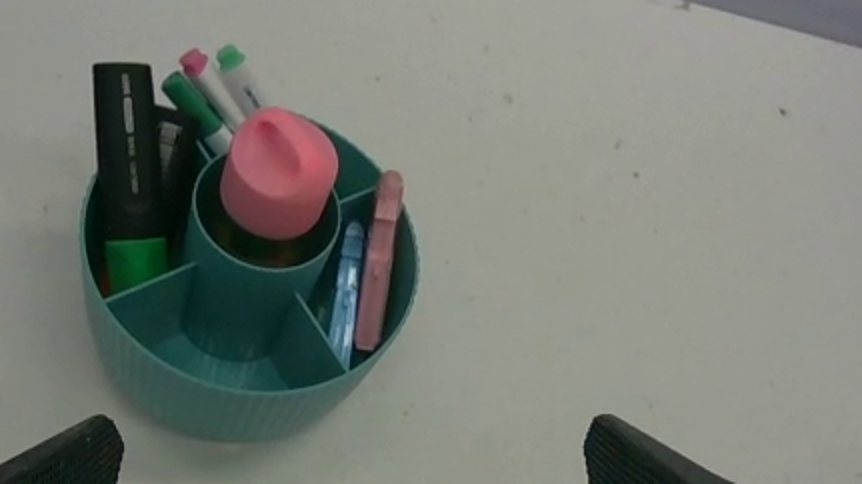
Sweeping across the picture rightward, which of the pink-capped tube at [279, 177] or the dark highlighter at [137, 151] gets touched first? Answer in JSON. -> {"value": "the dark highlighter"}
If you guide a person facing the camera toward the round teal organiser at [237, 397] by clock directions, with 12 straight ahead, is it closer to 9 o'clock or 3 o'clock? Answer in JSON. -> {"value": "3 o'clock"}
If a detector's box slid from the pink-capped tube at [279, 177] onto the dark highlighter at [137, 151] by mistake, did it slide right or left? Answer in JSON. -> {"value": "left"}
